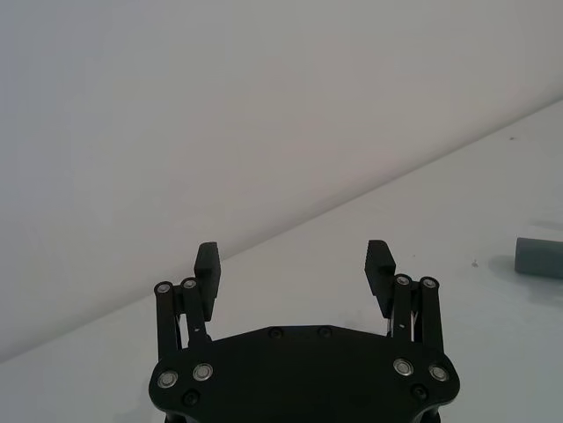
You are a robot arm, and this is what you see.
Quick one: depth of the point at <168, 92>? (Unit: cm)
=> 29.1 cm
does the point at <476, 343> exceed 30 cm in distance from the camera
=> no
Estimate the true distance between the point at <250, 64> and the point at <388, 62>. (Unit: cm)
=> 18.1 cm
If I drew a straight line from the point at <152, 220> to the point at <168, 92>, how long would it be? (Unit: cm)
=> 11.6 cm
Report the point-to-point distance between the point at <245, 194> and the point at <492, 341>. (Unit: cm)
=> 24.6 cm
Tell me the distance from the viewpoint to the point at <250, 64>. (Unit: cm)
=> 31.8 cm
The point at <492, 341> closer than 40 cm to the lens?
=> yes
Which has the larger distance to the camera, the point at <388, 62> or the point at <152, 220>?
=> the point at <388, 62>
